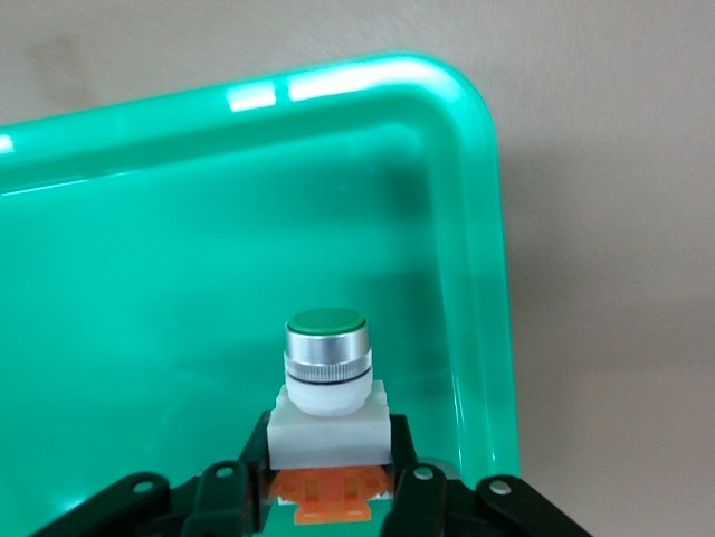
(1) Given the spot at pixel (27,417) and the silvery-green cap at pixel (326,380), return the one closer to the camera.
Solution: silvery-green cap at pixel (326,380)
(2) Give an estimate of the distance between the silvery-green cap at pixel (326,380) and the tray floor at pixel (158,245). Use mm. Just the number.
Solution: 121
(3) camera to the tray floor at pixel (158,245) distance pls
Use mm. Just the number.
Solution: 207
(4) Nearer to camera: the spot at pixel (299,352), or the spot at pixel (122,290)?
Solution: spot at pixel (299,352)
